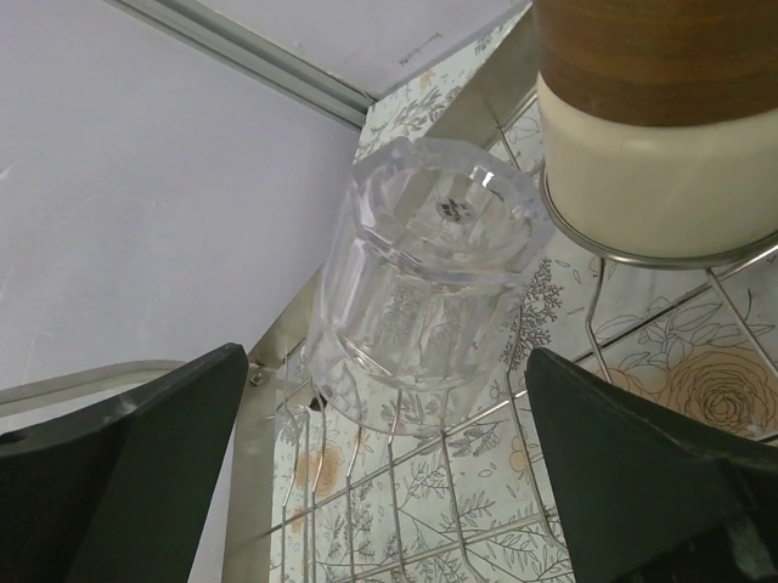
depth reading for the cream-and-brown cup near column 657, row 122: 10.0 cm
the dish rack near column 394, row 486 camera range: 28.8 cm
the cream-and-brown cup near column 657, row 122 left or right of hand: right
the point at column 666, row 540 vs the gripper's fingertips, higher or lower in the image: lower
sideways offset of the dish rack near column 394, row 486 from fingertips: right 0.5 cm
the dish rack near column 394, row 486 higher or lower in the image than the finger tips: lower
